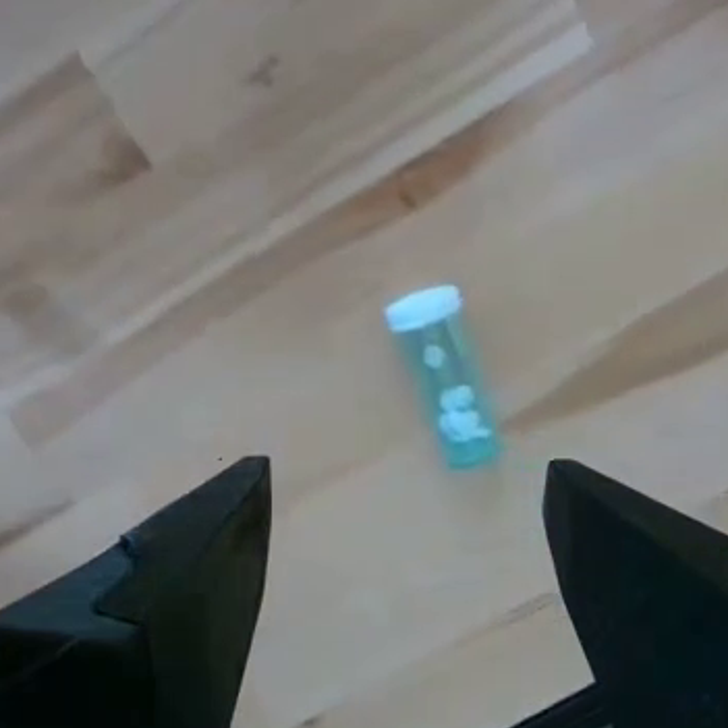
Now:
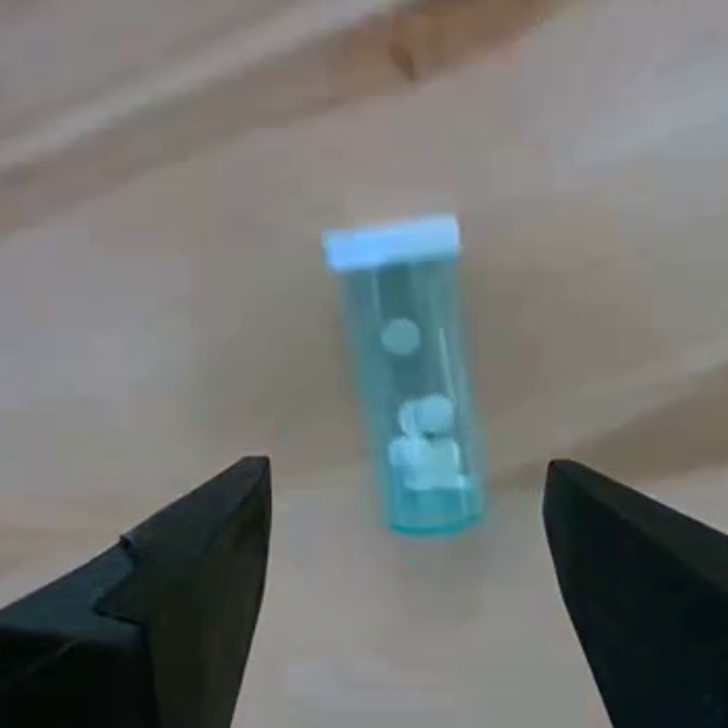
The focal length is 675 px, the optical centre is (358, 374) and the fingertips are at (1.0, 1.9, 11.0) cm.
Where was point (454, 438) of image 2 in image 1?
[475, 408]
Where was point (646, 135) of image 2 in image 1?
[556, 213]
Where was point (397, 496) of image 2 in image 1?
[447, 447]
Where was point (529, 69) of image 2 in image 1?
[482, 190]
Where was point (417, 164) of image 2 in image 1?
[427, 255]
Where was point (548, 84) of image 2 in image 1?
[495, 196]
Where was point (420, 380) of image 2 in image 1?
[450, 379]
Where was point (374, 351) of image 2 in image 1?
[420, 367]
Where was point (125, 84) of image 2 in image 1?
[244, 238]
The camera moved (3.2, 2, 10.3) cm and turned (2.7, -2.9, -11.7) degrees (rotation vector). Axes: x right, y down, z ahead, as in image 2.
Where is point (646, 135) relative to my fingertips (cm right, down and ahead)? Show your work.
In image 1: (556, 213)
Lens distortion: small
With the camera's turn undone = (556, 213) rotated by (-2.7, 2.9, 11.7) degrees = (617, 291)
Parallax in y = 291 − 135 = 156 px
Pixels from centre = 291 − 374 = -83 px
Depth = (focal length × move down − pixels from centre × move ahead) ÷ parallax = (675 × 2 − (-83) × 10.3) ÷ 156 = (1350 − (-854.9)) ÷ 156 = 2204.9 ÷ 156 = 14.1 cm
Right of the camera = (x − centre x) × depth ÷ focal length = (646 − 358) × 14.1 ÷ 675 = 6.0 cm
Down from the camera = (y − centre y) × depth ÷ focal length = (135 − 374) × 14.1 ÷ 675 = -5.0 cm
Offset = (right, down, depth) − fingertips = (6.0, -5.0, 14.1) − (1.0, 1.9, 11.0) = (5.0, -6.9, 3.1) cm
Would the fingertips close on that exact spot? no
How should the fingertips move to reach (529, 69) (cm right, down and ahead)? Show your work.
In image 1: (482, 190)
Lens distortion: small
With the camera's turn undone = (482, 190) rotated by (-2.7, 2.9, 11.7) degrees = (548, 254)
Parallax in y = 254 − 69 = 185 px
Pixels from centre = 254 − 374 = -120 px
Depth = (focal length × move down − pixels from centre × move ahead) ÷ parallax = (675 × 2 − (-120) × 10.3) ÷ 185 = (1350 − (-1236)) ÷ 185 = 2586 ÷ 185 = 14.0 cm
Right of the camera = (x − centre x) × depth ÷ focal length = (529 − 358) × 14.0 ÷ 675 = 3.5 cm
Down from the camera = (y − centre y) × depth ÷ focal length = (69 − 374) × 14.0 ÷ 675 = -6.3 cm
Offset = (right, down, depth) − fingertips = (3.5, -6.3, 14.0) − (1.0, 1.9, 11.0) = (2.5, -8.2, 3.0) cm
Would the fingertips close on that exact spot? no
